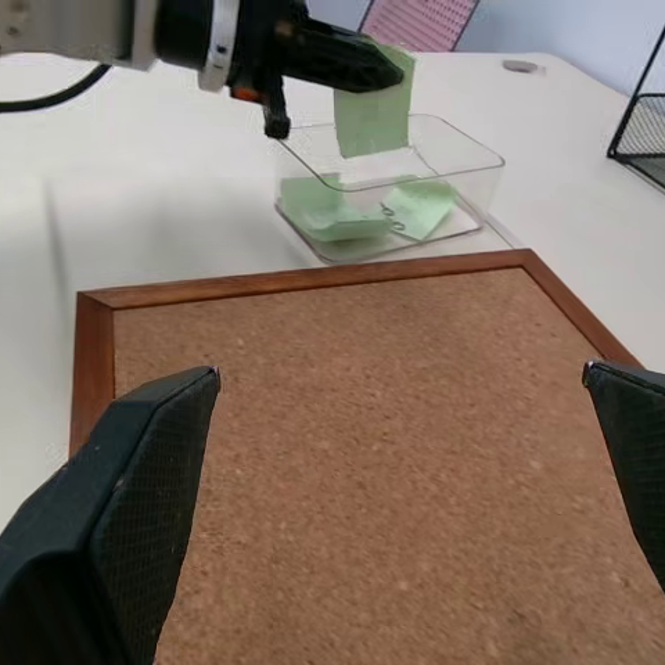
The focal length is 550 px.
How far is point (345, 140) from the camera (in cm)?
34.3
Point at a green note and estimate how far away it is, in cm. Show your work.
Position in the image: (374, 118)
Edges: (334, 96), (408, 102)
Size in pixels = sqrt((408 - 334)^2 + (102 - 96)^2) = 74 px
True size ≈ 4.6 cm
Depth = focal length * true size / size in pixels = 550 * 4.6 / 74 = 34.2 cm
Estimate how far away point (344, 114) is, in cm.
32.9
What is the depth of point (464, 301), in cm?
33.2
